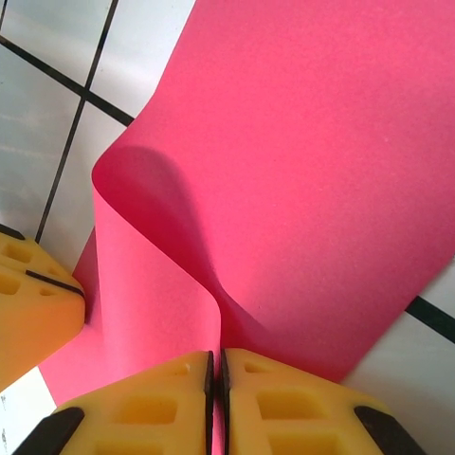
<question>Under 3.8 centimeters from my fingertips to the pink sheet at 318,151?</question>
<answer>No</answer>
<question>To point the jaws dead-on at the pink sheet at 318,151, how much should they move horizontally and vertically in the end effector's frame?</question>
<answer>2.3 centimeters right, then 5.1 centimeters up</answer>
